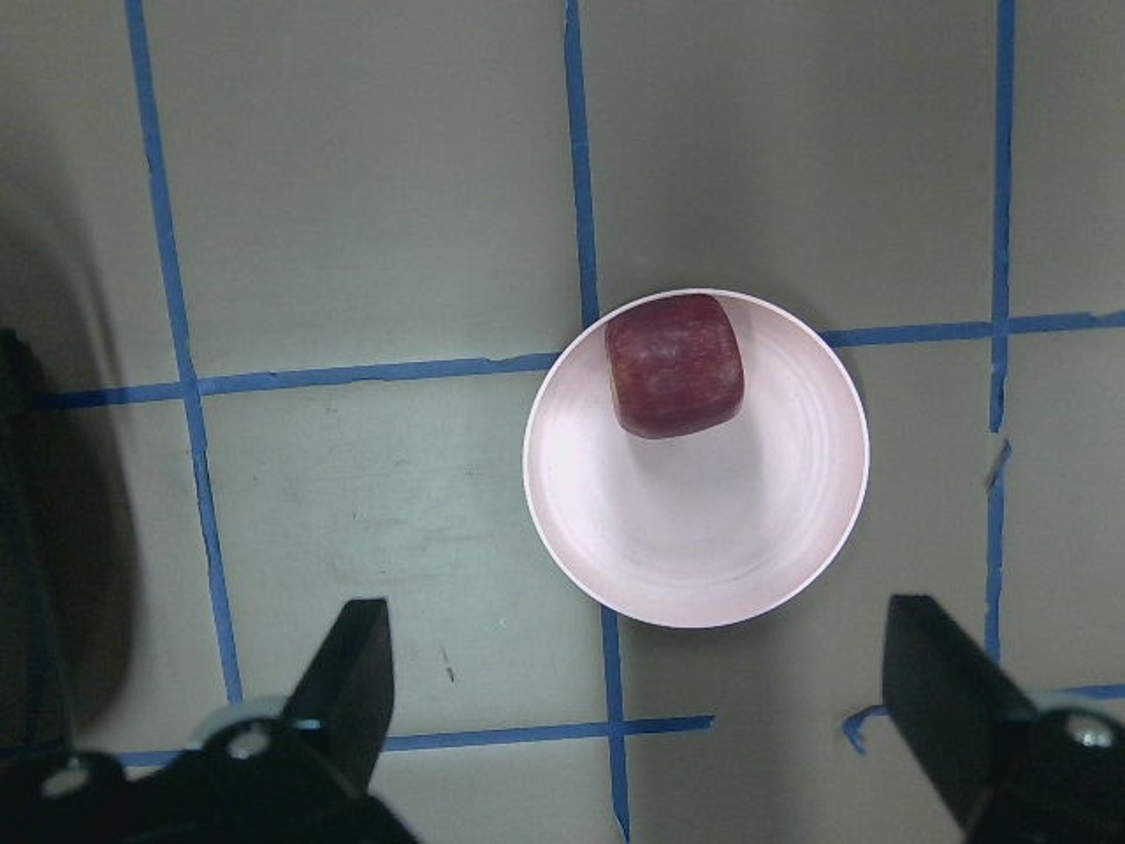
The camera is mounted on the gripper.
Does the apple need a smaller clear spot on the shelf than the plate at pixel (700,528) before the robot sets it down?
=> yes
If the plate at pixel (700,528) and the apple were each laid flat in a case, which would need the longer case, the plate at pixel (700,528) or the apple?
=> the plate
